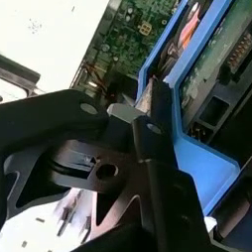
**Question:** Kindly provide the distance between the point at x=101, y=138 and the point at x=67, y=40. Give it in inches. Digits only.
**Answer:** 8.1

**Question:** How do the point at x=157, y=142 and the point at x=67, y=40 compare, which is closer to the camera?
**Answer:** point at x=157, y=142

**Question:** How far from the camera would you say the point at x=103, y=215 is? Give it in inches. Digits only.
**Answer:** 4.2

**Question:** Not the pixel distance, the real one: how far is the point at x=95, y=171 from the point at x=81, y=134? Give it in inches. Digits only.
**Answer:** 0.4

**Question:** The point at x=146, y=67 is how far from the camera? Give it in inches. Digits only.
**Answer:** 9.2

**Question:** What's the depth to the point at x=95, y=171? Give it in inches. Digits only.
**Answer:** 4.2

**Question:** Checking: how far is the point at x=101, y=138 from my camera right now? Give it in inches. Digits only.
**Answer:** 4.3

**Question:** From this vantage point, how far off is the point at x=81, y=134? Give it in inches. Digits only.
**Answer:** 4.1

